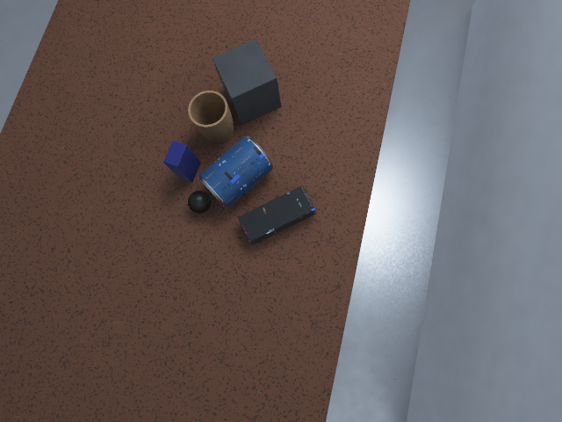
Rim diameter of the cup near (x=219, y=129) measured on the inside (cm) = 5.9 cm
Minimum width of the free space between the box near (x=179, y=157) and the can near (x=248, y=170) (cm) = 2.5 cm
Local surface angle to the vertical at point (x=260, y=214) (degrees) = 90 degrees
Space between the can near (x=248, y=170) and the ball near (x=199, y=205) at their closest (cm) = 0.6 cm
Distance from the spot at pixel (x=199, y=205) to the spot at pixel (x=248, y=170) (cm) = 10.5 cm
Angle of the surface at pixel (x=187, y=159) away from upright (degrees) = 0 degrees
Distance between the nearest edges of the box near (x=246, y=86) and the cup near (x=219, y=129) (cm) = 0.8 cm
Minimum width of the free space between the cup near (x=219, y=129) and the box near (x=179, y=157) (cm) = 3.7 cm
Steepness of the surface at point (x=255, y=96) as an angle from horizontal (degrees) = 90 degrees
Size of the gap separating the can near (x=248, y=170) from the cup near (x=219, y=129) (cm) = 3.0 cm
